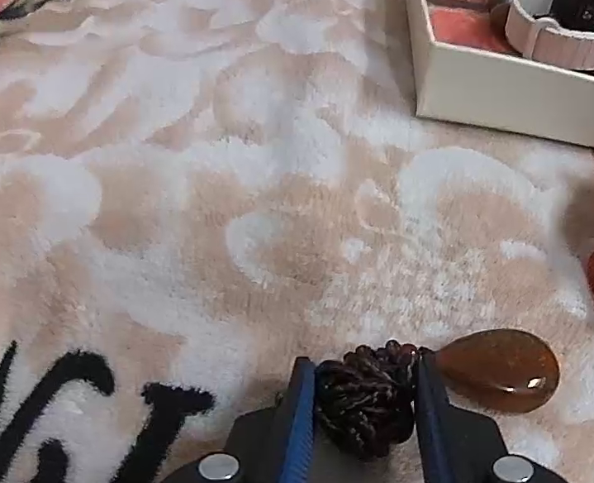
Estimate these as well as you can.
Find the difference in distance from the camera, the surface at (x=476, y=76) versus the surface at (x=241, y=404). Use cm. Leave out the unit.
5.4
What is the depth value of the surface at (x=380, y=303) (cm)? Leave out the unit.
14.5
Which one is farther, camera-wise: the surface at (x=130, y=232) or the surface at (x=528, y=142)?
surface at (x=528, y=142)
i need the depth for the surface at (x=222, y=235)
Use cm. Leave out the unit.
15.8
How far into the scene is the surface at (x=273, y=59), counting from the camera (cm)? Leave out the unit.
22.2
